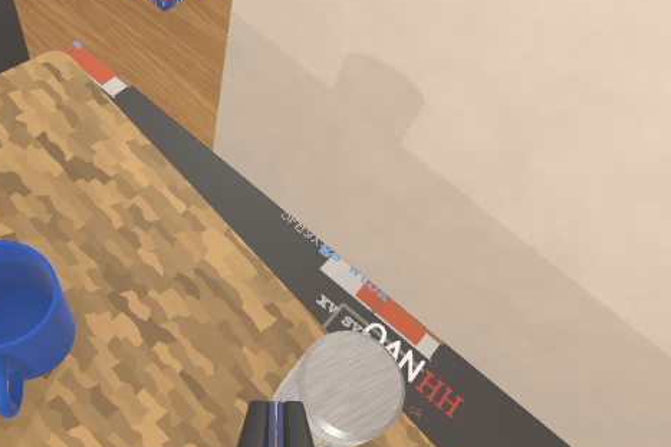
Verify: TCP axis passes within 40mm of the spot at (259, 279).
No
Determine the left-right offset of the can at (345, 391) from the fingertips.
42mm right
Would moving the gripper 400mm in its pointing direction leave it still before the spot at (385, 380)?
No
How far apart are the jaw tips and the mug at (2, 311)?
386mm
What's the approach-axis offset to the can at (345, 391) from the fingertips?
211mm
what sideways move puts the gripper in line with the spot at (385, 380)?
70mm right
